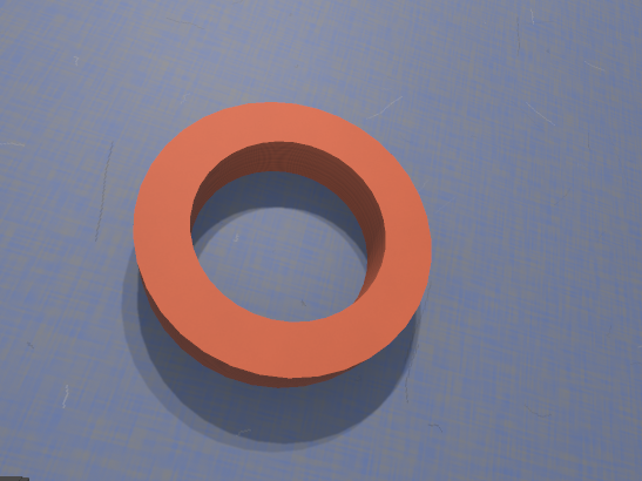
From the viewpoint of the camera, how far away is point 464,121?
0.276 m

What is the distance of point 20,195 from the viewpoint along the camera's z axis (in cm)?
20.7

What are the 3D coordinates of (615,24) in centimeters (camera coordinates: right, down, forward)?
(19.2, -14.1, 34.0)

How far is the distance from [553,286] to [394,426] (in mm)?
105

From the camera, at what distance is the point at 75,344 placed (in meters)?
0.190

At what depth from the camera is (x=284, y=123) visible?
0.720 feet

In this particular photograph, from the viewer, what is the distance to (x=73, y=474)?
174mm

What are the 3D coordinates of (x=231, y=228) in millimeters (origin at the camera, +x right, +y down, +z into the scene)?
(-38, -5, 221)

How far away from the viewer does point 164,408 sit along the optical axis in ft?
0.617

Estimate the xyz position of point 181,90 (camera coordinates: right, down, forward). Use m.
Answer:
(-0.064, -0.069, 0.243)

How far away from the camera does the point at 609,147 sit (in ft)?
0.963

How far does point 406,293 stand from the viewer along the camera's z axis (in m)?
0.201

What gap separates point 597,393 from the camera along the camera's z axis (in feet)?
0.756
